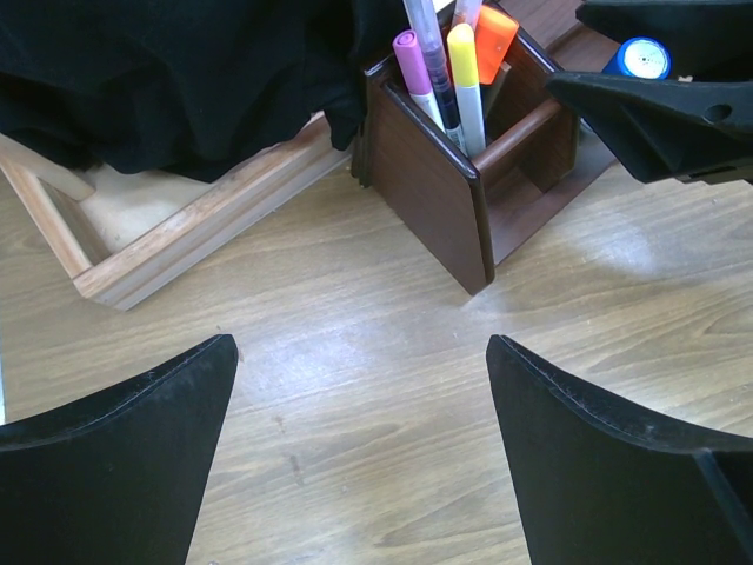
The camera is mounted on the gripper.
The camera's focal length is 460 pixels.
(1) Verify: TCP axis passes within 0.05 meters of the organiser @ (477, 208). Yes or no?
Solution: No
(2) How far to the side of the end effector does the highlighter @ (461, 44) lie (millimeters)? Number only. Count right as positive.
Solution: 45
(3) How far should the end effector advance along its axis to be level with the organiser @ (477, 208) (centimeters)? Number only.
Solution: 11.3
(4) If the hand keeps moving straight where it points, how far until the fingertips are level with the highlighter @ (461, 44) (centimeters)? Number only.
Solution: 14.6
